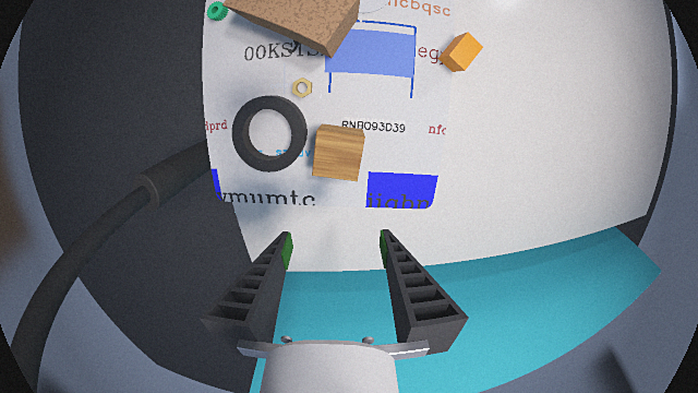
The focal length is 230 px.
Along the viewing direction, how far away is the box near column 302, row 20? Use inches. 7.2 in
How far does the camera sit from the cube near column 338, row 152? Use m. 0.284 m
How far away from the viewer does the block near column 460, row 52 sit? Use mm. 239 mm
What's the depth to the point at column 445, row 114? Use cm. 31.6 cm
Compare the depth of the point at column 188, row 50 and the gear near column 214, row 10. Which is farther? the point at column 188, row 50
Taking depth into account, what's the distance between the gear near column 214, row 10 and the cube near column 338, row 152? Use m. 0.303 m
